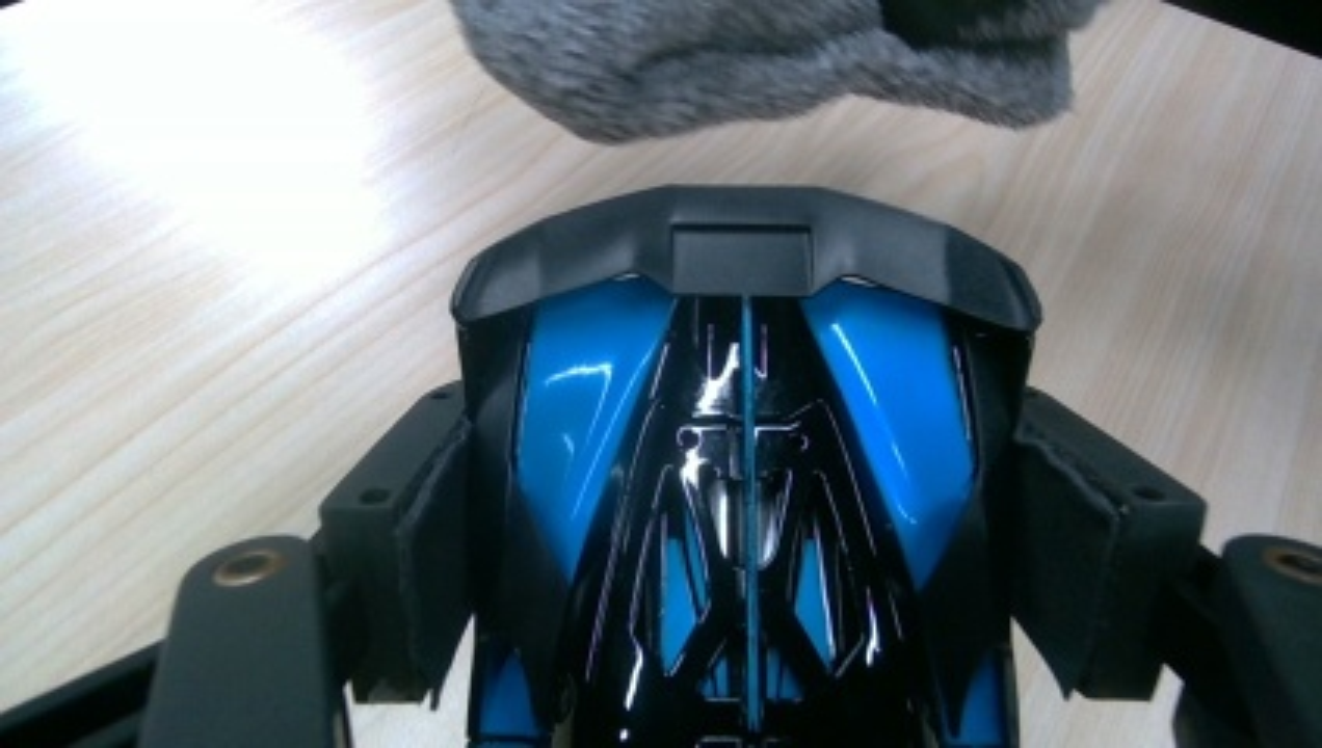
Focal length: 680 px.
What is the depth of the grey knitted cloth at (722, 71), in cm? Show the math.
Actual span ≈ 13.9 cm
Edges: (487, 71), (1067, 71)
Span in pixels = 1067 - 487 = 580 px
Distance from the camera = focal length · actual span / span in pixels = 680 · 13.9 / 580 = 16.3 cm
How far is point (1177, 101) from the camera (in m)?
0.307
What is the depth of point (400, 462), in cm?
7.1
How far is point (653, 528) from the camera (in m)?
0.074
